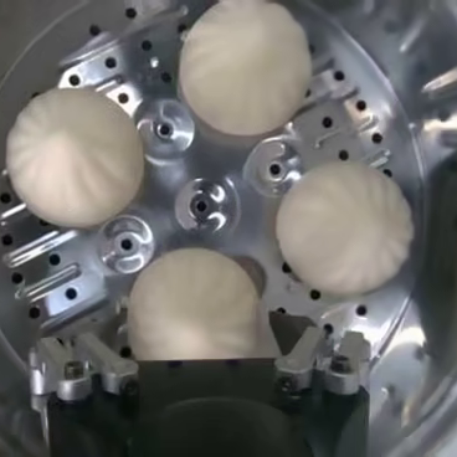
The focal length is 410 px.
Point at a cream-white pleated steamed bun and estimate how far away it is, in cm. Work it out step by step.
Position in the image: (73, 144)
Opposite edges: (6, 157), (143, 157)
Span in the image = 143 - 6 = 137 px
True span ≈ 7.0 cm
Distance = focal length * true span / span in the image = 410 * 7.0 / 137 = 20.9 cm
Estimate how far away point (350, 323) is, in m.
0.252
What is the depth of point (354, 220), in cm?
20.7
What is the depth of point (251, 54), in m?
0.197
